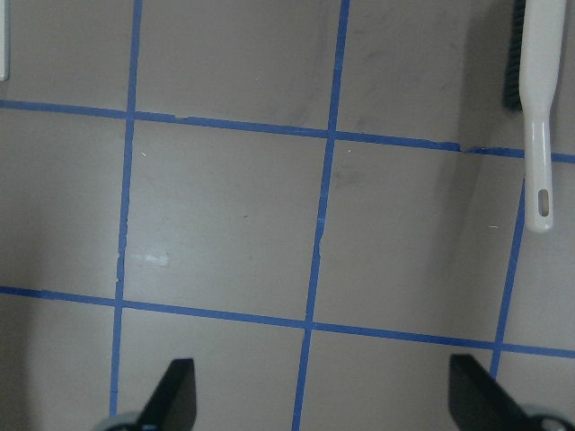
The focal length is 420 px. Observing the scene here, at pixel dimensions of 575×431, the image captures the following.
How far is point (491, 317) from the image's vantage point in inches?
20.16

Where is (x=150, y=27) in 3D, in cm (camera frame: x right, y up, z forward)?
(-16.3, 22.3, 49.0)

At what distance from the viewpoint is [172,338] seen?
0.534m

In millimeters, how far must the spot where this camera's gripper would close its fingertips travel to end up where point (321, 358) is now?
388

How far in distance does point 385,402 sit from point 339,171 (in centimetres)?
30.0

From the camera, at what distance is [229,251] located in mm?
517

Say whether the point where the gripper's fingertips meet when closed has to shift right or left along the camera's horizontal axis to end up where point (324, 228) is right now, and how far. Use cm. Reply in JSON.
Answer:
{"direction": "right", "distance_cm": 3.2}

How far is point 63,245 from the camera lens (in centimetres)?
52.6

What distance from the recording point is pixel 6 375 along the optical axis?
550 mm

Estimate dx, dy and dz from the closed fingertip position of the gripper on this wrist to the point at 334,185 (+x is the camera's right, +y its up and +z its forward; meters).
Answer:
(0.043, 0.096, 0.342)

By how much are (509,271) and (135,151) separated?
0.478 meters

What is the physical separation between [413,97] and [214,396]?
0.448 metres

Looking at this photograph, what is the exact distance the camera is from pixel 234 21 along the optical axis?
0.485m

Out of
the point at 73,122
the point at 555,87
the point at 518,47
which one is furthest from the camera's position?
the point at 73,122

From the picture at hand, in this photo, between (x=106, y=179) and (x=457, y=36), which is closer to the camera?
(x=457, y=36)

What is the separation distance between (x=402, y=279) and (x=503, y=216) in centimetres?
14.0

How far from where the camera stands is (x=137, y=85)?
49.8 centimetres

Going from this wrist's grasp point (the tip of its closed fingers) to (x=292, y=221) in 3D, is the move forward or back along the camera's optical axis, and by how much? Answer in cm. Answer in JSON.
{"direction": "forward", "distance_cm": 34.9}

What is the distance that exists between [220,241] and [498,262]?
339 mm

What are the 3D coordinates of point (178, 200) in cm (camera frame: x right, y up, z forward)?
(-13.5, 2.0, 51.3)

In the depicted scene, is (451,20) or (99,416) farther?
(99,416)

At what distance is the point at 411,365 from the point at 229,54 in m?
0.441

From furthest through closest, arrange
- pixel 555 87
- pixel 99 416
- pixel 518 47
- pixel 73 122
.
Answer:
pixel 99 416 > pixel 73 122 > pixel 518 47 > pixel 555 87

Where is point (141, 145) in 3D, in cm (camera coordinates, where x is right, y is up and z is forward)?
(-17.9, 8.7, 50.7)

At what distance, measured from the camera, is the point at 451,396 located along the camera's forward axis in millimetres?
146

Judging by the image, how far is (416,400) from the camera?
1.734ft

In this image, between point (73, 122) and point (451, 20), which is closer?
point (451, 20)
